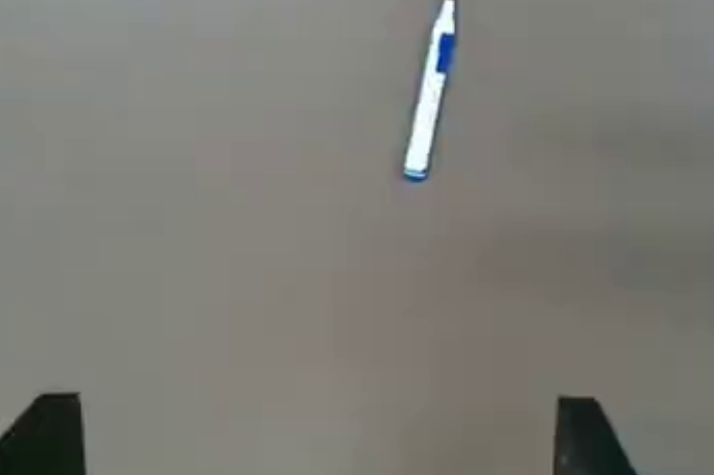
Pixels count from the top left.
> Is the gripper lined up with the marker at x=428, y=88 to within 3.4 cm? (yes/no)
No
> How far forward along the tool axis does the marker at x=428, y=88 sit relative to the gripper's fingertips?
42.4 cm
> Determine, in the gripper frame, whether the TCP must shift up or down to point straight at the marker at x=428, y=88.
Up
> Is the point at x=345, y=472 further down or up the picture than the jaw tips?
Down
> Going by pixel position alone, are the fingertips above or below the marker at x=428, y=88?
Below
